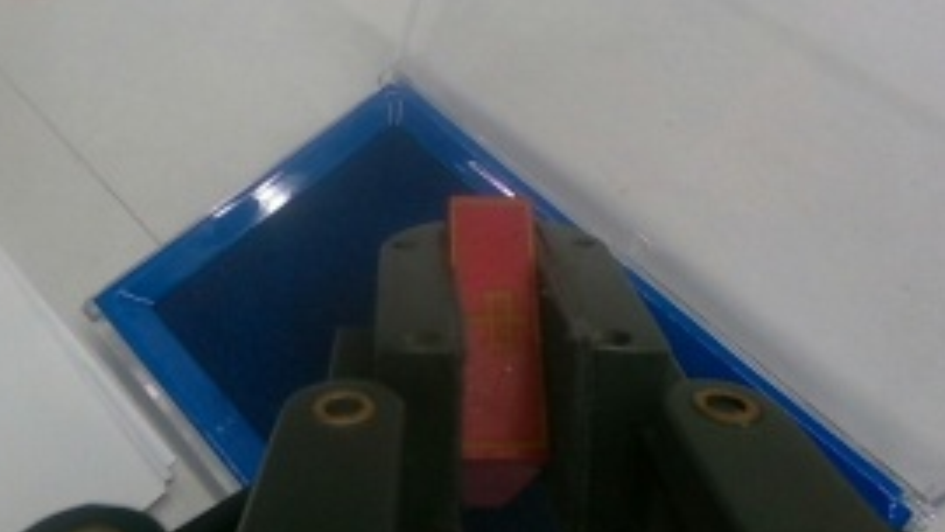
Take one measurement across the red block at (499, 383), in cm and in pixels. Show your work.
True size ≈ 4.1 cm
Endpoints: (490, 199), (506, 503)
Apparent size = √((506 − 490)² + (503 − 199)²) = 304 px
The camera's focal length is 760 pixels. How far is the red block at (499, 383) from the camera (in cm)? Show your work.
Depth = focal length × true size ÷ apparent size = 760 × 4.1 ÷ 304 = 10.2 cm
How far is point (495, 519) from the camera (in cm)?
13.0
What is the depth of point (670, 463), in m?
0.068
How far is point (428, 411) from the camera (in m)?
0.077
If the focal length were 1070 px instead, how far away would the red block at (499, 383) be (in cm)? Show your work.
Depth = focal length × true size ÷ apparent size = 1070 × 4.1 ÷ 304 = 14.4 cm
